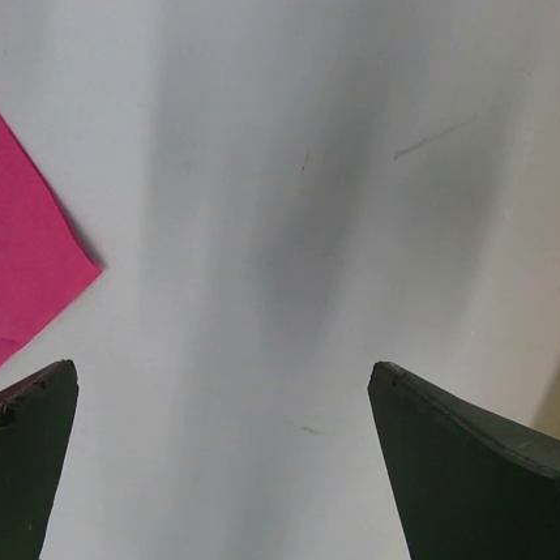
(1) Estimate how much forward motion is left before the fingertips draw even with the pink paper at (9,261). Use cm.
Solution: That'd be 12.3 cm.
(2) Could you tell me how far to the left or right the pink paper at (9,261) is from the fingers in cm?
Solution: My estimate is 12.1 cm left.
